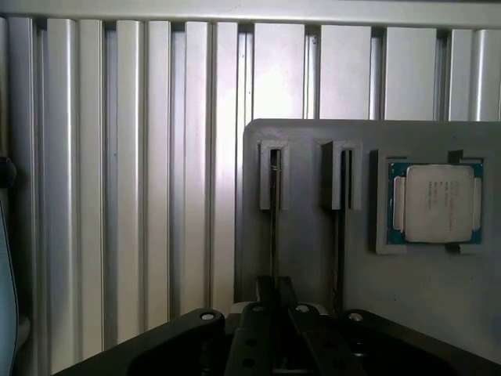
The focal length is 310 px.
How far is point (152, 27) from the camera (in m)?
0.180
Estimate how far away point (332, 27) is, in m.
0.182
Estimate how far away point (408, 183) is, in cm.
16.5
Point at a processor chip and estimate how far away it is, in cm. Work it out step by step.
Position in the image: (434, 199)
Edge pixels: (389, 203), (480, 204)
Apparent span = √((480 - 389)² + (204 - 203)²) = 91 px
True span ≈ 5.1 cm
Depth = focal length × true span / apparent span = 310 × 5.1 / 91 = 17.4 cm
